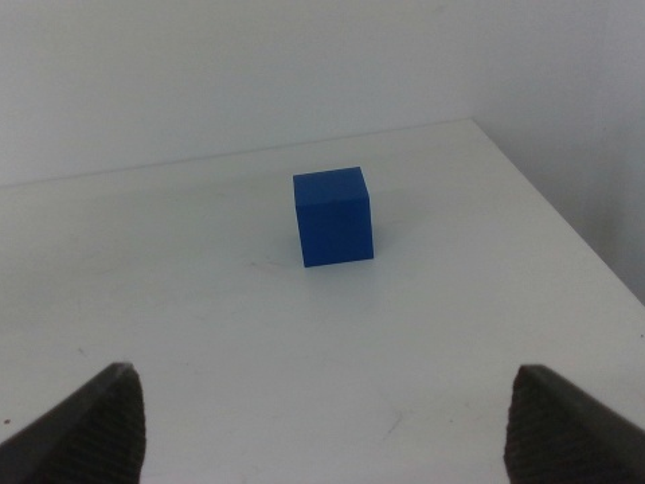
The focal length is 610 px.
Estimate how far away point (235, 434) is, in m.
0.314
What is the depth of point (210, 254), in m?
0.471
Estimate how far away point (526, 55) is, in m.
0.604
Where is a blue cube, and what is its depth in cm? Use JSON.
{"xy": [332, 199], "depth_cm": 41.0}
